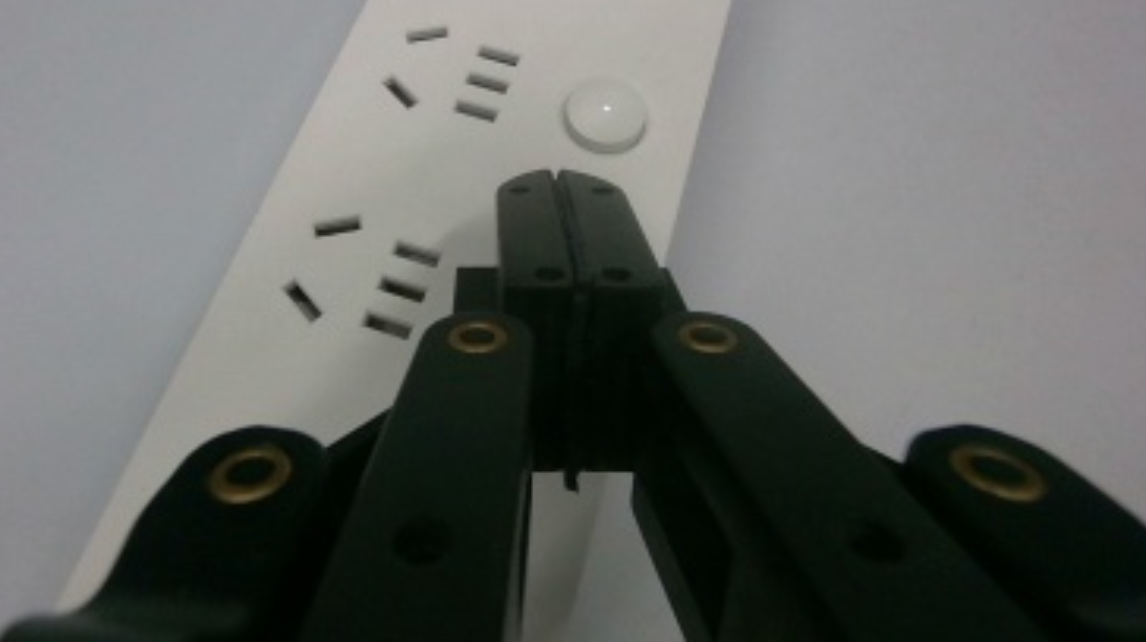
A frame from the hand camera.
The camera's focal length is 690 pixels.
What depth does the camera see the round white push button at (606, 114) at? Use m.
around 0.124 meters
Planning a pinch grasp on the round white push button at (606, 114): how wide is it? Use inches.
around 0.6 inches
